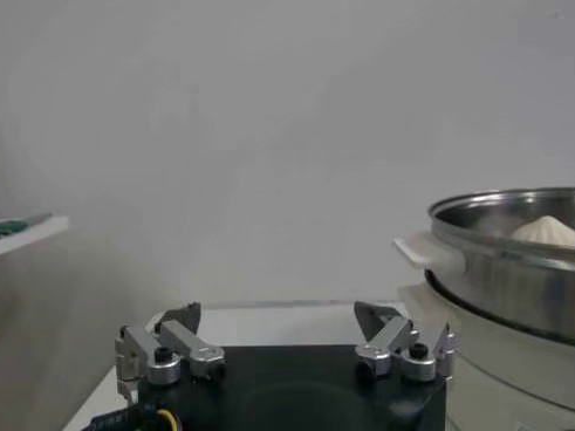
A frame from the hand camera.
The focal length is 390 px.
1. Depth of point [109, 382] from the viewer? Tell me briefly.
From the viewpoint of this photo, point [109, 382] is 51.0 cm away.
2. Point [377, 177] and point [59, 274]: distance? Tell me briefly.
Taking depth into account, point [377, 177] and point [59, 274] are 64.5 cm apart.
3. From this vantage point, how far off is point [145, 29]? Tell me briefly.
From where the picture was taken, point [145, 29] is about 64.6 cm away.
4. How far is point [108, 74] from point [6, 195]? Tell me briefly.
distance from point [108, 74] to point [6, 195] is roughly 31.6 cm
